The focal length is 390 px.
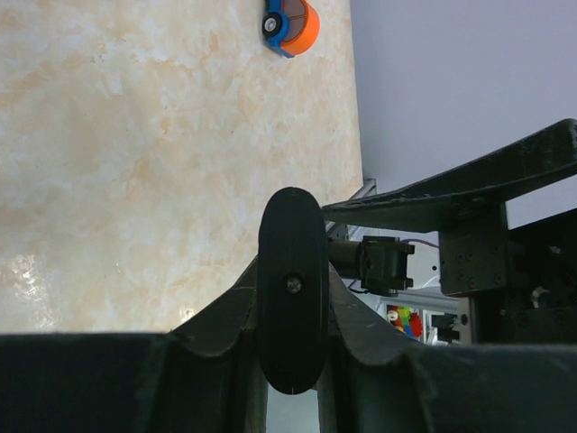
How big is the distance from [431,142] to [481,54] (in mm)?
182

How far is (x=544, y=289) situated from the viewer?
17.7cm

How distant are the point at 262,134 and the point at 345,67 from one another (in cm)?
31.9

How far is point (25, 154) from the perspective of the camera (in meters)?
0.24

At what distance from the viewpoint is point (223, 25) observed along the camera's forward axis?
406 mm

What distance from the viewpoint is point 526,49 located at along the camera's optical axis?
674mm

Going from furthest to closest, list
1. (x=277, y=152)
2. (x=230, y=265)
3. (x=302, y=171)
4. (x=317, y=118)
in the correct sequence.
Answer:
(x=317, y=118)
(x=302, y=171)
(x=277, y=152)
(x=230, y=265)

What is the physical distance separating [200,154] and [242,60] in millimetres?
131

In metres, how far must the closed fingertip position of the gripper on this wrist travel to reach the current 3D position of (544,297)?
0.12

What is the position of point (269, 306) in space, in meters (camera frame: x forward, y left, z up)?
(0.088, 0.004, -0.020)

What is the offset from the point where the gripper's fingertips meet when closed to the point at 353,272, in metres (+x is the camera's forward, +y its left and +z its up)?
(0.438, -0.097, -0.066)

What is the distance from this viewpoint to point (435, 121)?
2.580ft

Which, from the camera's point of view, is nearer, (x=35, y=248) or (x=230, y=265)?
(x=35, y=248)

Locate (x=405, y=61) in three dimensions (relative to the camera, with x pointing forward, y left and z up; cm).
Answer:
(77.2, -23.3, 30.9)

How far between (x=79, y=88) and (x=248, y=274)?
224mm

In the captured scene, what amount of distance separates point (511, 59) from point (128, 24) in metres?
0.66

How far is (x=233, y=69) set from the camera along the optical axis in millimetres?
423

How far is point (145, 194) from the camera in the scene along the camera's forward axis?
1.074 feet

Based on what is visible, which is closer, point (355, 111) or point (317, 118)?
point (317, 118)

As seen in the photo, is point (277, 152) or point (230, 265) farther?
point (277, 152)

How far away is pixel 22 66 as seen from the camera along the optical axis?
9.43 inches

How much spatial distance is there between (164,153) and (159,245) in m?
0.08

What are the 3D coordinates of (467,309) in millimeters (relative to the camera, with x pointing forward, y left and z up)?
(208, -97, -50)

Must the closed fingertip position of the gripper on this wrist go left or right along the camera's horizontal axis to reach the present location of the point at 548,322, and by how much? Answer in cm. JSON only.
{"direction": "right", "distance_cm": 10.7}

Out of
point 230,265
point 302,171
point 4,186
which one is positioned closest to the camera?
point 4,186

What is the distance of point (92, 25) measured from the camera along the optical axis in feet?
0.91

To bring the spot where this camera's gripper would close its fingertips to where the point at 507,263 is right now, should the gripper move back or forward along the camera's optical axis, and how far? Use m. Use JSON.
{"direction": "forward", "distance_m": 0.034}
